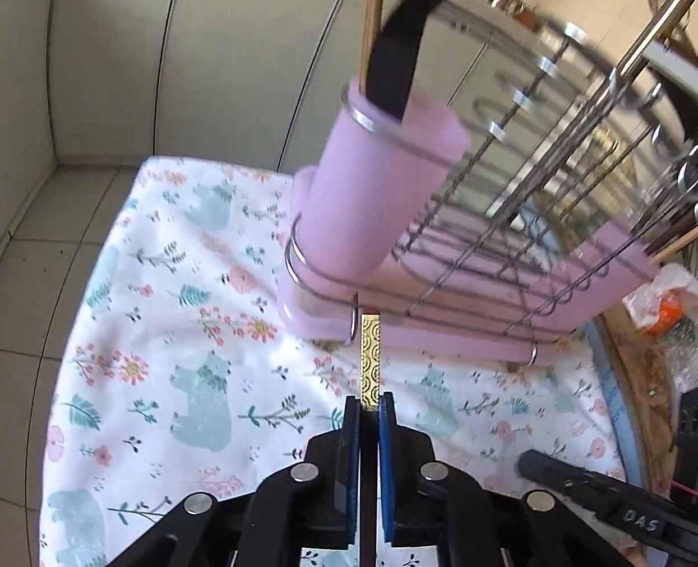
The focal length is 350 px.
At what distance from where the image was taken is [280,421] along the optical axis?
0.655 feet

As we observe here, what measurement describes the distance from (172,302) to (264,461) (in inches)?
4.82

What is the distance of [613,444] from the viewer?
26.7 centimetres

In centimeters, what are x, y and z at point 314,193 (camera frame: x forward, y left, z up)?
(17.8, 1.8, 4.7)

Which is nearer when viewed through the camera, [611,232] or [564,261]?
[611,232]

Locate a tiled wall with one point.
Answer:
(31, 115)

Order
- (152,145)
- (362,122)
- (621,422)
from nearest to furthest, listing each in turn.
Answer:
(362,122)
(621,422)
(152,145)

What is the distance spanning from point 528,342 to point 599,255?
10.2 centimetres

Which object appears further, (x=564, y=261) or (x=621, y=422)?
(x=621, y=422)

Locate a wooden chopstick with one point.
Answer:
(374, 9)

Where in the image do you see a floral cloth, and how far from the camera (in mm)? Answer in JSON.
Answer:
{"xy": [171, 350], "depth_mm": 200}

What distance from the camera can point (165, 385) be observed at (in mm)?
185

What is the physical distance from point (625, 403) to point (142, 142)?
1247 mm

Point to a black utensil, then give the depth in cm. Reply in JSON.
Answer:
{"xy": [400, 59], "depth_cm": 11.3}

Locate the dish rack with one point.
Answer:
(524,199)

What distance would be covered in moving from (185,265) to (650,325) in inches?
24.78

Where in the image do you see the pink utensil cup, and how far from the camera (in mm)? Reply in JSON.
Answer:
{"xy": [375, 193], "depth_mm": 155}

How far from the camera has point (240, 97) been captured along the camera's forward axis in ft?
2.62

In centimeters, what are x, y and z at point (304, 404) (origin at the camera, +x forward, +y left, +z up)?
(21.2, 2.9, -7.8)

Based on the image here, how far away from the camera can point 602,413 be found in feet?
0.97

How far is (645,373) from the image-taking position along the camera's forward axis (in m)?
0.34

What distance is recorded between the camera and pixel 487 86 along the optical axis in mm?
818

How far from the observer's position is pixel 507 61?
0.75 metres
